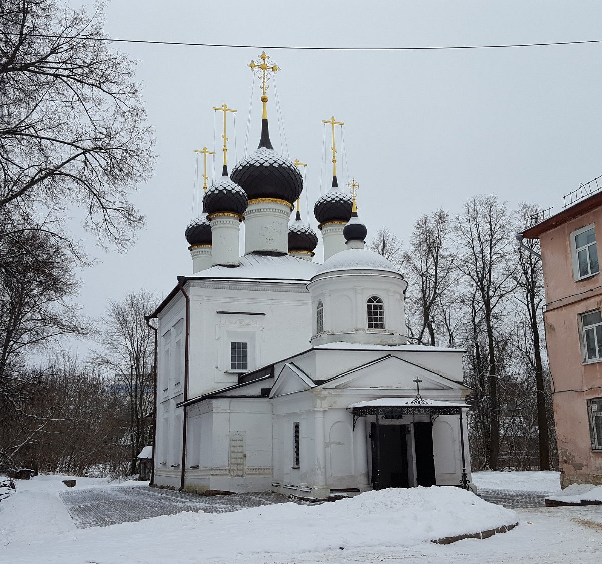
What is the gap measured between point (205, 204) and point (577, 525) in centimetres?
1798

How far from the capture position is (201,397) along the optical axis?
797 inches

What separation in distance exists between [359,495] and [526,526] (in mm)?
2625

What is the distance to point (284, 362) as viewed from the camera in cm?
1886

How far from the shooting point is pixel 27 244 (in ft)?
33.5

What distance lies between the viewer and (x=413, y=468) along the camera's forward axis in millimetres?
16000

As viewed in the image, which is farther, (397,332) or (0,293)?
(397,332)

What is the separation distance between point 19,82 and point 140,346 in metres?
32.5

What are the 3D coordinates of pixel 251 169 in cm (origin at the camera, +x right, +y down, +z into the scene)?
(-186, -426, 2564)

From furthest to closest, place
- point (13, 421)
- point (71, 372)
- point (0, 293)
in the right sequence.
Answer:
point (71, 372)
point (13, 421)
point (0, 293)

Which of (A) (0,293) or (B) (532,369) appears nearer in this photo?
(A) (0,293)

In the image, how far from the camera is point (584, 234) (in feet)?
50.9

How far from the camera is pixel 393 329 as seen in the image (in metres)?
18.3

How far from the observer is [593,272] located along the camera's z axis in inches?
598

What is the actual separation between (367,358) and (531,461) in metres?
20.7

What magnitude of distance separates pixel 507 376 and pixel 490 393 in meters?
3.77

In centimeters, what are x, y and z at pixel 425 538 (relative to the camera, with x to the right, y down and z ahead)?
(159, 327, 866)

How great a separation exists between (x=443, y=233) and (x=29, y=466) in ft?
79.4

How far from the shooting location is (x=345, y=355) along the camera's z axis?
54.0 feet

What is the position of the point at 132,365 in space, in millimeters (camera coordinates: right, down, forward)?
(-9993, 4944, 40375)

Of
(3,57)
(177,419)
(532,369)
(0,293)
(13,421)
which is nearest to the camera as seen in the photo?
(3,57)

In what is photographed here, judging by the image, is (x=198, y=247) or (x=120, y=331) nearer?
(x=198, y=247)

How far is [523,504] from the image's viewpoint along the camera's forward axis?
14523mm
